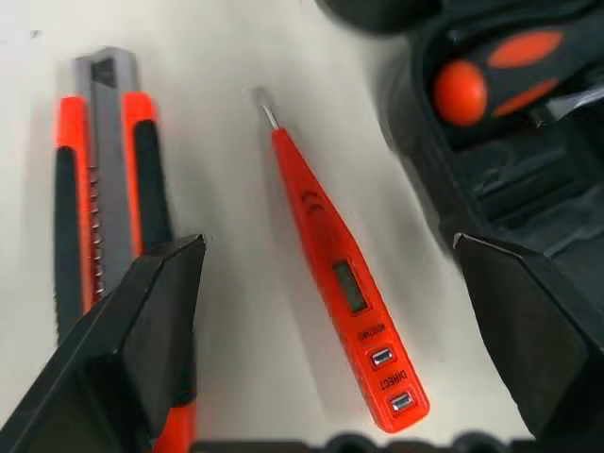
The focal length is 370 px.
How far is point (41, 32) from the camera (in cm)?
12.8
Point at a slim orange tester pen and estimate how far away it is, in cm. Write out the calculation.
Location: (335, 284)
Opposite edges: (263, 105), (409, 427)
Span in the image = √((409 - 263)² + (427 - 105)²) = 354 px
Physical span ≈ 11.4 cm
Distance from the camera = focal length · physical span / span in the image = 370 · 11.4 / 354 = 11.9 cm
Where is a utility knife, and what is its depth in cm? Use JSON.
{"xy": [105, 189], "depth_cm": 11.3}
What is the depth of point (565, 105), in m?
0.14
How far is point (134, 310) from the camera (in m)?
0.06
